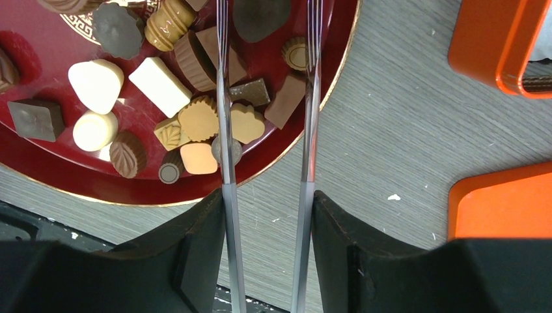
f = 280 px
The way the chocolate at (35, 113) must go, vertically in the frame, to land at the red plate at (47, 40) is up.
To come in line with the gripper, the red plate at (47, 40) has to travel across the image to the right.
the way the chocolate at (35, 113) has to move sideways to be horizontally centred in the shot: right.
